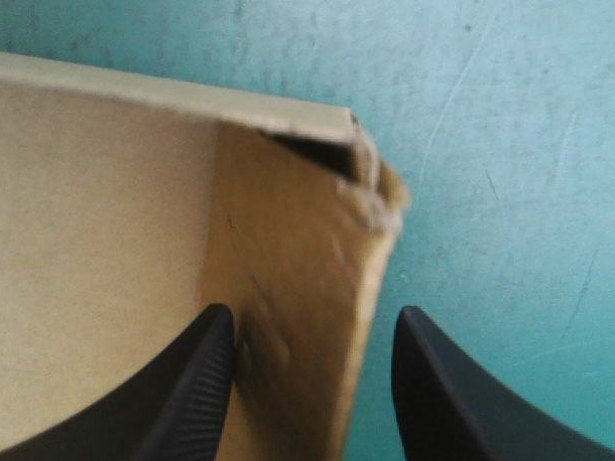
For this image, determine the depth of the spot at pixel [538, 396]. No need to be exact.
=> 202 millimetres.
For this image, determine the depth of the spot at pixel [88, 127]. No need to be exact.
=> 177 millimetres.
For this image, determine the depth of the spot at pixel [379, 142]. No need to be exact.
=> 179 millimetres.
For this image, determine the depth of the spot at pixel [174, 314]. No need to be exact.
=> 194 millimetres.
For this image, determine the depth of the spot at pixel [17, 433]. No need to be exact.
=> 207 millimetres.
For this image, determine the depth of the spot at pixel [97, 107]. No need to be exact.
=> 176 millimetres.
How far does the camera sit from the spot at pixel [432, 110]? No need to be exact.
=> 176 millimetres.
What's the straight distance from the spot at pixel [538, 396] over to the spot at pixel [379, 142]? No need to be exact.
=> 120 millimetres.
